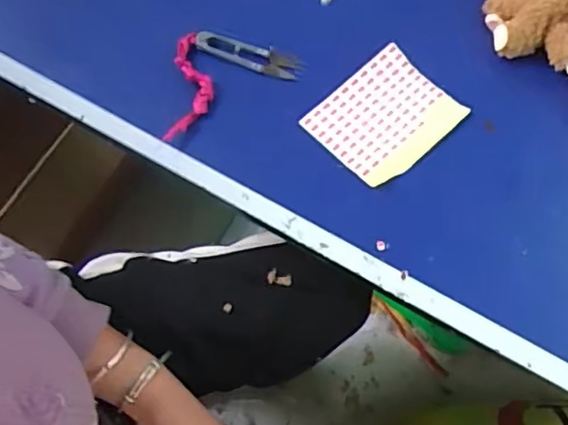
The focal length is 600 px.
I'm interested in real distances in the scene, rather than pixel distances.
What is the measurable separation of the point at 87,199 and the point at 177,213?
13.4 centimetres

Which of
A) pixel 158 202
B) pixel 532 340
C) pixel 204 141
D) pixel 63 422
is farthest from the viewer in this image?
pixel 158 202

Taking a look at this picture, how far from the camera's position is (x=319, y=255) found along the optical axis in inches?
19.55

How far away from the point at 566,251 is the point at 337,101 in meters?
0.235

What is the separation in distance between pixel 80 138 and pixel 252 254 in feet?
1.274

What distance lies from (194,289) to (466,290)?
24.2 cm

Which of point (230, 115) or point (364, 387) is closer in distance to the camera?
point (230, 115)

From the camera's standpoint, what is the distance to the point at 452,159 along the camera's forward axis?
527 mm

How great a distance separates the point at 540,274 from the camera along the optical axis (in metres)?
0.491

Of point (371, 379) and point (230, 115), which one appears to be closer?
point (230, 115)

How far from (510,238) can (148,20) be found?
70.0cm

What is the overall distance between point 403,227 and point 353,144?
0.088 meters

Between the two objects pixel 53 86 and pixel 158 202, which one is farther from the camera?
pixel 158 202

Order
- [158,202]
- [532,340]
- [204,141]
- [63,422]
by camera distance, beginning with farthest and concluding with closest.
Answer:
[158,202]
[204,141]
[532,340]
[63,422]

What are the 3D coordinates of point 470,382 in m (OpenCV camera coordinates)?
(0.288, 0.263, 0.924)

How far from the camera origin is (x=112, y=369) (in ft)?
1.589

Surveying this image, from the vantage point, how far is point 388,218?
50.4cm

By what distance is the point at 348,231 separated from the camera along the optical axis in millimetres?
502

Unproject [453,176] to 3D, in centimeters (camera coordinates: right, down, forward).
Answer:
(14.8, -3.1, 52.2)

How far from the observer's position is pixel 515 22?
0.553m

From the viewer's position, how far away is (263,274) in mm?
551

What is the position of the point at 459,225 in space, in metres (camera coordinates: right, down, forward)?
(0.149, 0.011, 0.505)

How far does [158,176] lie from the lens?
2.825 ft
